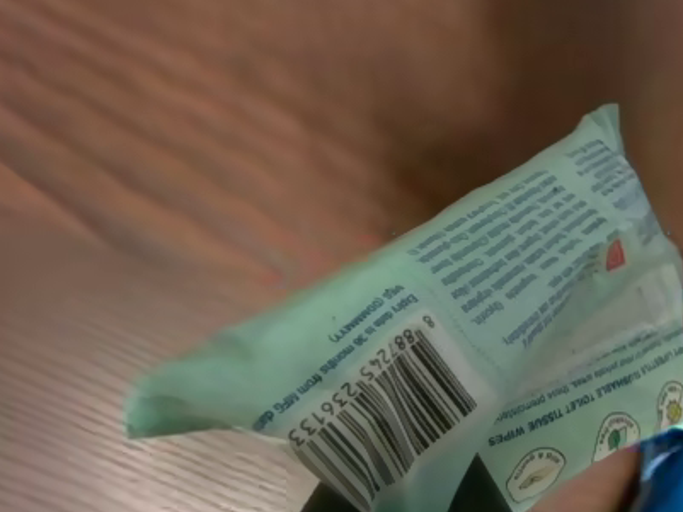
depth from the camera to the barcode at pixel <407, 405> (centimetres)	7.0
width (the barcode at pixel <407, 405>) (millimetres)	12
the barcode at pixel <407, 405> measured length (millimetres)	23
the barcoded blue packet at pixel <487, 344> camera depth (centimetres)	7.6
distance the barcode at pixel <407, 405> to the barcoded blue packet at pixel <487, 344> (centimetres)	1.4
